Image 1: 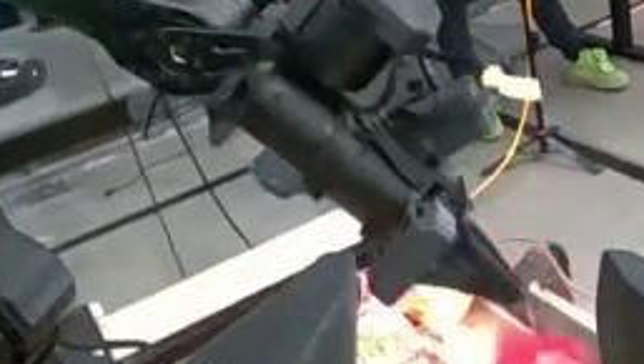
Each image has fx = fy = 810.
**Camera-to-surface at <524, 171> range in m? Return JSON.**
{"result_m": 2.638}

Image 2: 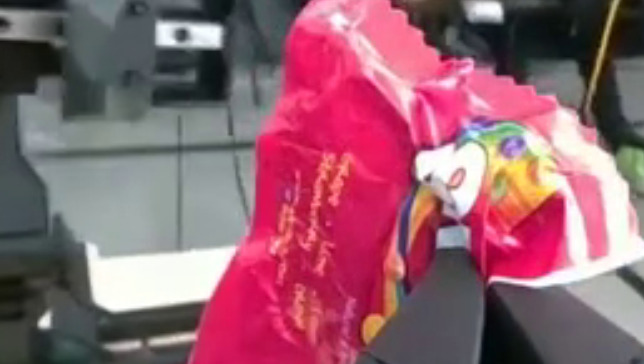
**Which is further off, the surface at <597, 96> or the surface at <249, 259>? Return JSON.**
{"result": "surface at <597, 96>"}

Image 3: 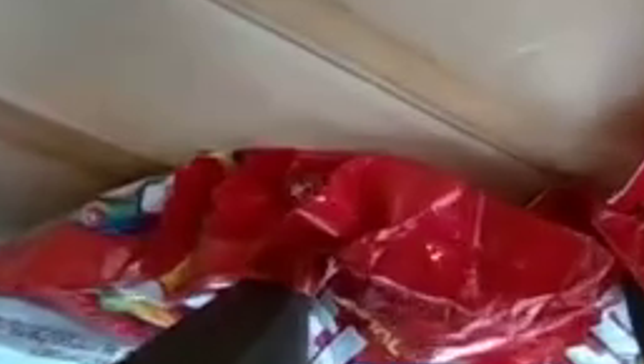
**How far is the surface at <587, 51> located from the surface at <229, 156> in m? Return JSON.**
{"result_m": 0.051}

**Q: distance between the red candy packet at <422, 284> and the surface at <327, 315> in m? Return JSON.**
{"result_m": 0.016}

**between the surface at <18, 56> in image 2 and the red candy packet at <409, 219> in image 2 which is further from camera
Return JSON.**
{"result": "surface at <18, 56> in image 2"}

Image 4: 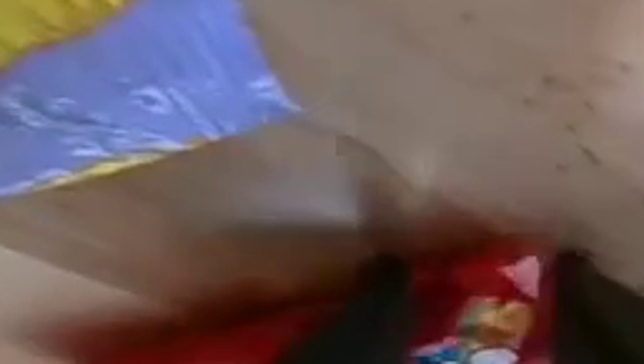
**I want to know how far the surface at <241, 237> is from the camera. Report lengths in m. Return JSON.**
{"result_m": 0.094}

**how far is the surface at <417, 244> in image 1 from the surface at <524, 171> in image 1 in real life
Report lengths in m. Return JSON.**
{"result_m": 2.291}

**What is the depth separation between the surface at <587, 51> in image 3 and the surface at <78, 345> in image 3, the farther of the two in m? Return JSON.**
{"result_m": 0.041}

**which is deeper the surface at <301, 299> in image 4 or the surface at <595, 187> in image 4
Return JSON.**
{"result": "surface at <301, 299> in image 4"}

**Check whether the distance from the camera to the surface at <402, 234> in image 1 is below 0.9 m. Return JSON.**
{"result": true}

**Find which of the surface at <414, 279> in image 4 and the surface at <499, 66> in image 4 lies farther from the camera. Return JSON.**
{"result": "surface at <414, 279> in image 4"}

